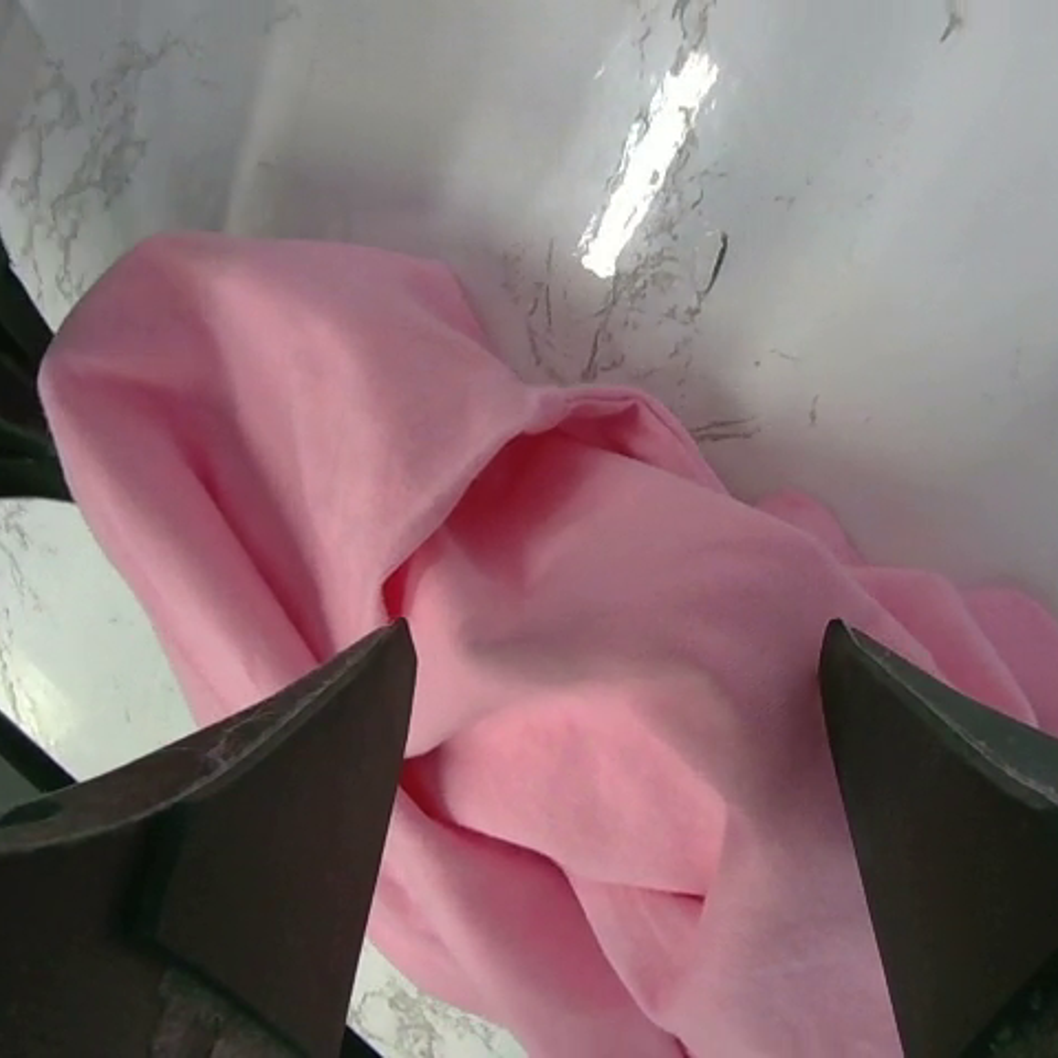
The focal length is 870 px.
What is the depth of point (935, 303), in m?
0.173
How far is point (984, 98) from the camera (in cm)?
15.7
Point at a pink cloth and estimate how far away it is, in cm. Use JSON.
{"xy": [307, 461], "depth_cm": 18.8}
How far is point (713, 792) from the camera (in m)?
0.147
